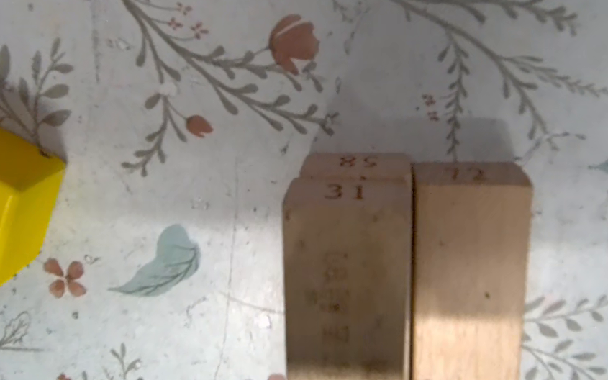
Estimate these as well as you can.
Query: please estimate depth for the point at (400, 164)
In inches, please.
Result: 4.3
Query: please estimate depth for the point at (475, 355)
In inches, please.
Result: 4.4
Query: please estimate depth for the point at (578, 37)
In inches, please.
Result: 3.9
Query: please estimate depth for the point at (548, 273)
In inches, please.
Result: 4.7
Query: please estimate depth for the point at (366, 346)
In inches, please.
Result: 3.9
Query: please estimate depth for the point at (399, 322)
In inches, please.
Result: 3.8
